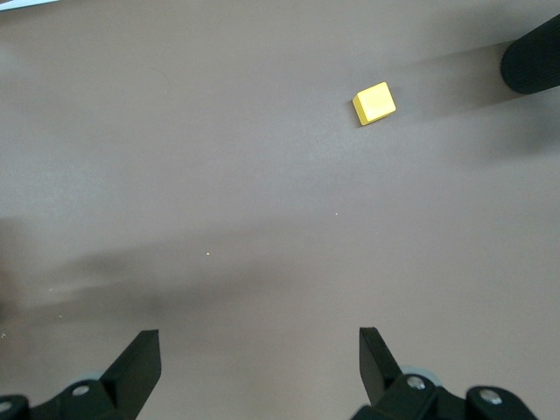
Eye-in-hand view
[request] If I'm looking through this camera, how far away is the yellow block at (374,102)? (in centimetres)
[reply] 54.7 centimetres
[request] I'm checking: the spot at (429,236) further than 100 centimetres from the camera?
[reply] no
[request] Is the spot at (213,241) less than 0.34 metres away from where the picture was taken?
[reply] no
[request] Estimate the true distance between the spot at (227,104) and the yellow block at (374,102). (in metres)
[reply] 0.253 metres
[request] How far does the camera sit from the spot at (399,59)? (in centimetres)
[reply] 58.2 centimetres
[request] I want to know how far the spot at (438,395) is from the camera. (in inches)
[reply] 4.0 inches
